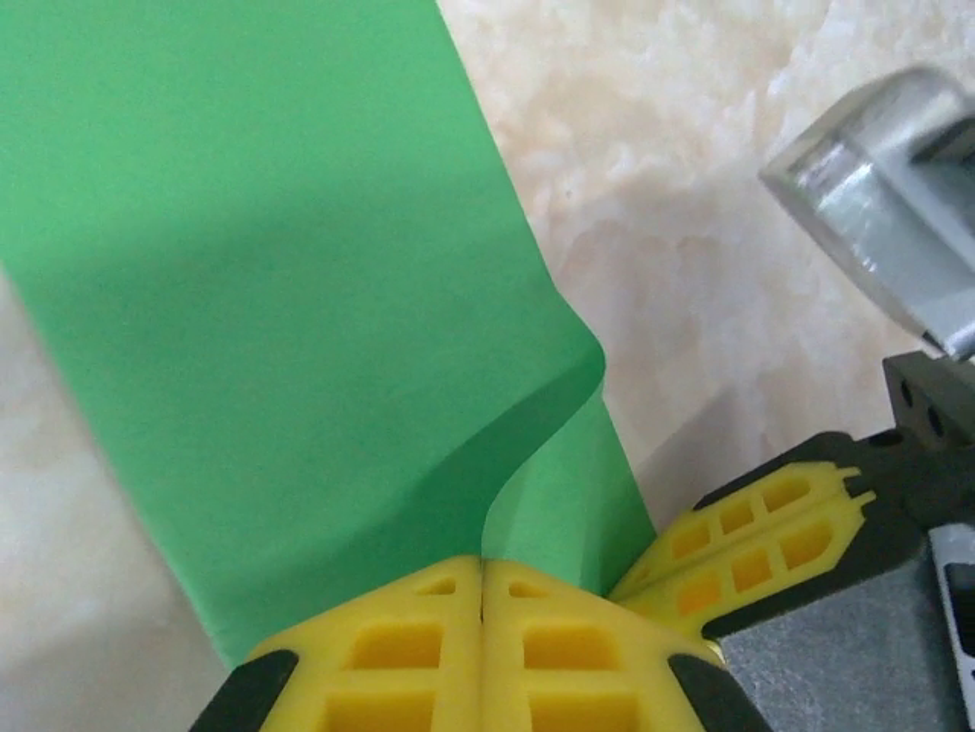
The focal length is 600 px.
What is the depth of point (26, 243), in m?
0.090
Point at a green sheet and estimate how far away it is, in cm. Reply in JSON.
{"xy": [268, 252], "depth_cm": 11.0}
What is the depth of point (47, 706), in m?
0.087
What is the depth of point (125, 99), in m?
0.099
